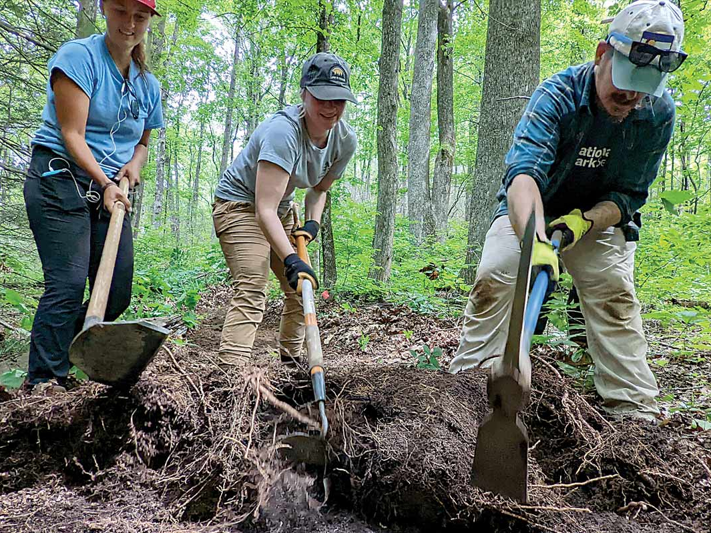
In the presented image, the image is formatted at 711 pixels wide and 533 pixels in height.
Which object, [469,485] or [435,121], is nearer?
[469,485]

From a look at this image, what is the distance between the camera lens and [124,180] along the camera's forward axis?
2.39 m

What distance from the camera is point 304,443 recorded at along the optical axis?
180 cm

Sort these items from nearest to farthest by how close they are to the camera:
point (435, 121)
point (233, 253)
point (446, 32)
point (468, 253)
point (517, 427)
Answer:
point (517, 427)
point (233, 253)
point (468, 253)
point (446, 32)
point (435, 121)

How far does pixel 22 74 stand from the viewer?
4.18 meters

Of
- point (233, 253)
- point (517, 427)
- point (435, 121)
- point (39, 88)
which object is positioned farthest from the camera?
point (435, 121)

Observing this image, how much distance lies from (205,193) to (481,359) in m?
41.5

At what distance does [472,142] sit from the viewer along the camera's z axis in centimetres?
1859

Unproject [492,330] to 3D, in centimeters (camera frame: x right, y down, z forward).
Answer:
(76, 36, 254)

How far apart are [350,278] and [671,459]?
552 cm

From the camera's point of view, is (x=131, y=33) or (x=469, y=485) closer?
(x=469, y=485)

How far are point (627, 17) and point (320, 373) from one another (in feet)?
7.02

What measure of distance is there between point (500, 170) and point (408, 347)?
2.01 meters

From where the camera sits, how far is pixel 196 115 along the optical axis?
23.0 metres

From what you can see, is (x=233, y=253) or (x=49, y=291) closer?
(x=49, y=291)

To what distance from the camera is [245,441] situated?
180cm

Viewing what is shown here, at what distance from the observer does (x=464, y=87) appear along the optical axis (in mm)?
19669

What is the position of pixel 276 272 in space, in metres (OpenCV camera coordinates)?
(-0.56, 0.04, 3.19)

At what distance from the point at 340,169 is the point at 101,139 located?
4.59 feet

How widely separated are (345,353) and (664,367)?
280 centimetres

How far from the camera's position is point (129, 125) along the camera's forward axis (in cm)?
239

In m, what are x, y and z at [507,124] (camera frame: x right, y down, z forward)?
(1.50, -1.40, 4.48)

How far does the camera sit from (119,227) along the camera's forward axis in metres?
2.16
